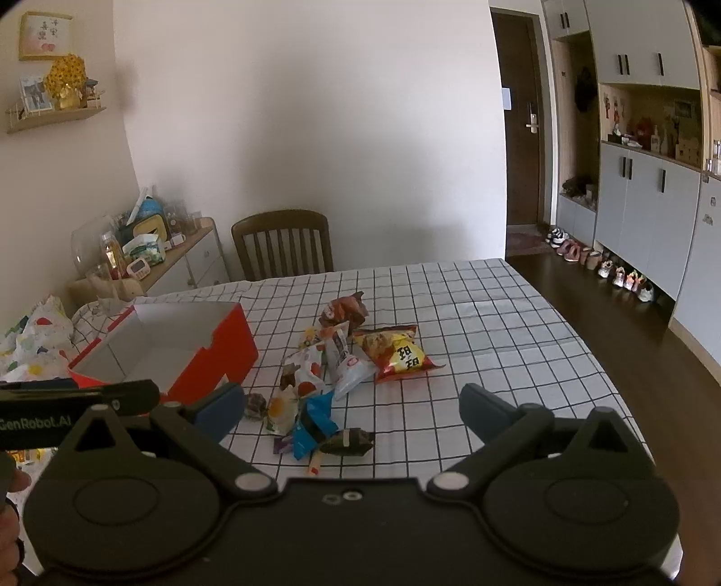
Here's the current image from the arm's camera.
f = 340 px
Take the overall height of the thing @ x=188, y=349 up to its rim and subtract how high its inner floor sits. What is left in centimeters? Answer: 9.8
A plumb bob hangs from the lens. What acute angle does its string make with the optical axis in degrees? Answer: 61
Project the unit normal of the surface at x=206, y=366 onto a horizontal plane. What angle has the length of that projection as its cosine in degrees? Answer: 4
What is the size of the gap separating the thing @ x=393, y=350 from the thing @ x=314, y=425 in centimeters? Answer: 6.1
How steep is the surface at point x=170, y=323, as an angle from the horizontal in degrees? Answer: 86
